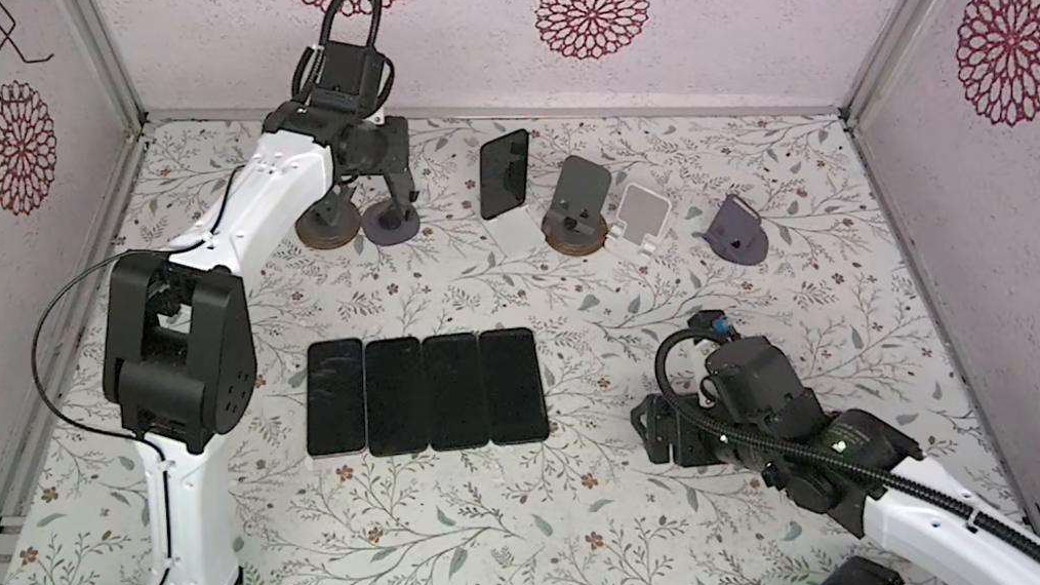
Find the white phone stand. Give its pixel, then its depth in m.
(519, 237), 1.085 m
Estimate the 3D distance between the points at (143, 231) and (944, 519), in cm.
98.8
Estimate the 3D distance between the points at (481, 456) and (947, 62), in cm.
84.0
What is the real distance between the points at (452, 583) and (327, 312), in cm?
36.6
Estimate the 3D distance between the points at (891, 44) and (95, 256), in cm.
123.0
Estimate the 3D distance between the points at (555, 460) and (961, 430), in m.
0.48
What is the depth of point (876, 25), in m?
1.16
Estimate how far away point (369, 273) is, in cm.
105.1
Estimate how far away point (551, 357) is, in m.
0.97
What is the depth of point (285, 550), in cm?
82.2
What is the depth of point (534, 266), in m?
1.05
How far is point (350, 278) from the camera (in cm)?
104.6
